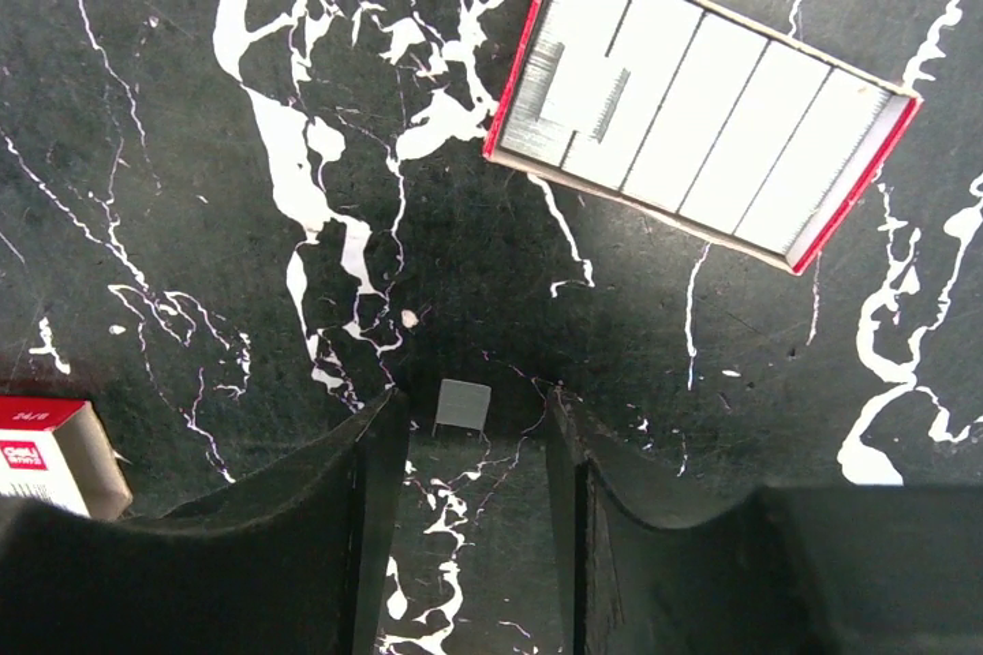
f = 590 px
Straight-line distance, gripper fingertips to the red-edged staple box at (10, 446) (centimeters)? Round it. 11 cm
